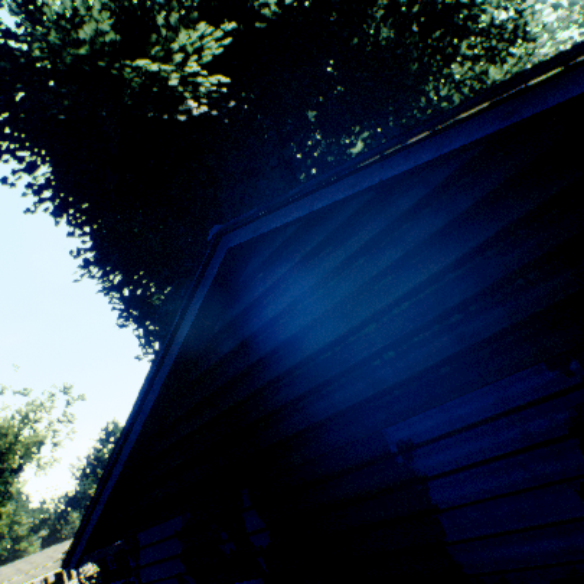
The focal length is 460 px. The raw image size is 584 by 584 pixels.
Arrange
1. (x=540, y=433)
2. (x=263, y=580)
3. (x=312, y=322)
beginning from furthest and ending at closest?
(x=263, y=580) > (x=312, y=322) > (x=540, y=433)

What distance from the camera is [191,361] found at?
5461 millimetres

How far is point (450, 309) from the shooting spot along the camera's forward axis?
355cm

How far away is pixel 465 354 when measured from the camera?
3490 mm

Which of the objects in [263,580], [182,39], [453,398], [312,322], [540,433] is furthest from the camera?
[182,39]

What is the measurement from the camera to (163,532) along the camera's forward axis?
6.17 meters

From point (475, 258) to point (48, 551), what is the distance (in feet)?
280

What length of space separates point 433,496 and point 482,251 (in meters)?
1.89

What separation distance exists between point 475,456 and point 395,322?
113cm

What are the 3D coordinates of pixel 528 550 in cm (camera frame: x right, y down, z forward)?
(157, 175, 323)

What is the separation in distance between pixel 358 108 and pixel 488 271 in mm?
13387

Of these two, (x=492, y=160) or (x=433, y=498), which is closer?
(x=492, y=160)

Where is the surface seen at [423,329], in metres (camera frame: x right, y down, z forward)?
(0.99, 0.30, 3.69)

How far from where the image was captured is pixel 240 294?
5.02m

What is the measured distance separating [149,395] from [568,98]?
4.72 metres

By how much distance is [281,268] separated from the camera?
15.1 ft

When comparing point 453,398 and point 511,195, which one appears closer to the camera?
point 511,195

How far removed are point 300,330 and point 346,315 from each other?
552 millimetres

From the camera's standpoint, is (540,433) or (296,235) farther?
(296,235)

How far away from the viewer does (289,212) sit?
385 cm

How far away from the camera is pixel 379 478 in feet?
13.0

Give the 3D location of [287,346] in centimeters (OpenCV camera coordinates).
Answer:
(-6, 55, 459)

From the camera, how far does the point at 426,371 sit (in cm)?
368
